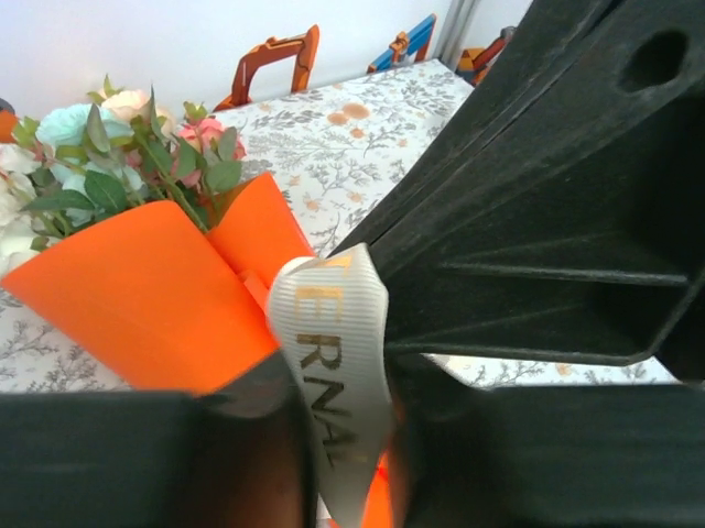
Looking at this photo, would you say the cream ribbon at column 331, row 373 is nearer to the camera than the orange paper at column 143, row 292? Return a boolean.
true
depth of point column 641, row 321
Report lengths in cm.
9.1 cm
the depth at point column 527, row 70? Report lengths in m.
0.077 m
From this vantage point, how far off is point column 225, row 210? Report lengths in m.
0.436 m
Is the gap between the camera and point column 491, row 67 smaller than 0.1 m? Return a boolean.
true
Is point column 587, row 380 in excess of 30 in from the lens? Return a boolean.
false
